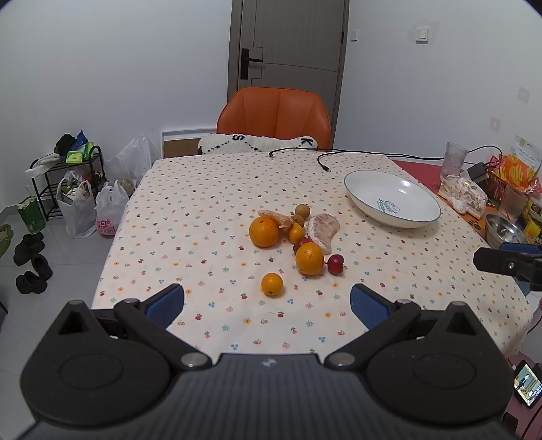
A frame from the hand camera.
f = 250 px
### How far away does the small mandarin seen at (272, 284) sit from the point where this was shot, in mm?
271 mm from the camera.

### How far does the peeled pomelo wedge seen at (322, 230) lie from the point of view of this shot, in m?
Approximately 0.366 m.

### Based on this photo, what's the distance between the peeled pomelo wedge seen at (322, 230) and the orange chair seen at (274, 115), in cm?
80.8 cm or so.

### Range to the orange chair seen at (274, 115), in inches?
Close to 39.9 in.

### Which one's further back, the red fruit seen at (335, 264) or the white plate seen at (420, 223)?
The white plate is farther.

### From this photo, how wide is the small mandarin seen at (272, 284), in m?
It's about 0.025 m across.

